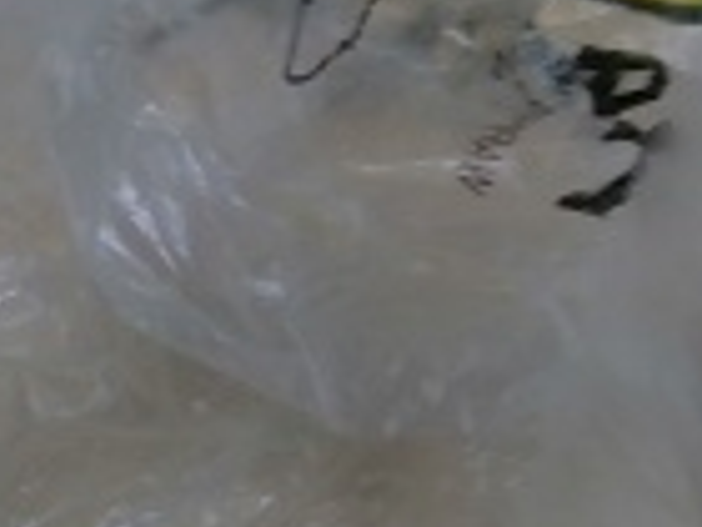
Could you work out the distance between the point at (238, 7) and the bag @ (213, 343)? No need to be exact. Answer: approximately 37 mm
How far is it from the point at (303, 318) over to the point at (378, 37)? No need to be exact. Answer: approximately 30 mm
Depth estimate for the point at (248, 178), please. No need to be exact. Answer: approximately 100 mm
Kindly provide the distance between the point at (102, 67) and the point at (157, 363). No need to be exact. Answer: approximately 33 mm
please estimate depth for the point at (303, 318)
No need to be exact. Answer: approximately 95 mm
